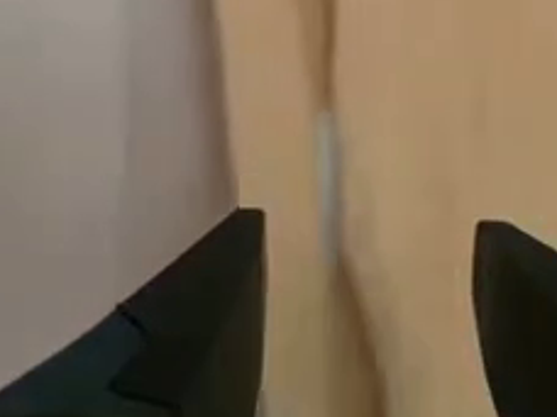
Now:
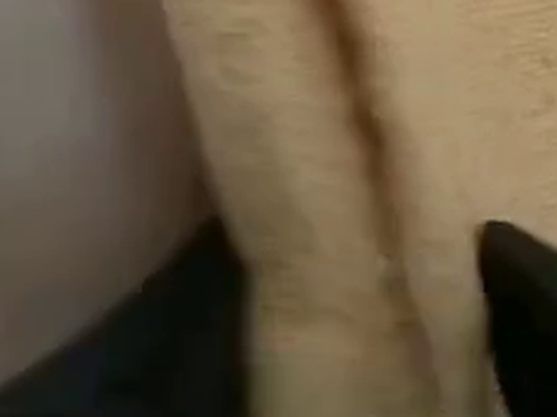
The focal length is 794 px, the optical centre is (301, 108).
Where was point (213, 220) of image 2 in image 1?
on the gripper
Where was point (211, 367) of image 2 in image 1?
on the gripper
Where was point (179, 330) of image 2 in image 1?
on the gripper
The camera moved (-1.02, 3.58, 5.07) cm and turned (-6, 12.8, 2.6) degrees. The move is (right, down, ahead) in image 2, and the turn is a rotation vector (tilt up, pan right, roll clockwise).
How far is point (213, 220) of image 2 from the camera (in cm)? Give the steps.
Match in image 1: it moves with the camera, so can't triangulate
Depth by eye ≈ 10.1 cm
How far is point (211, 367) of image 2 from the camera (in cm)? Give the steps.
Match in image 1: it moves with the camera, so can't triangulate
Depth by eye ≈ 7.9 cm
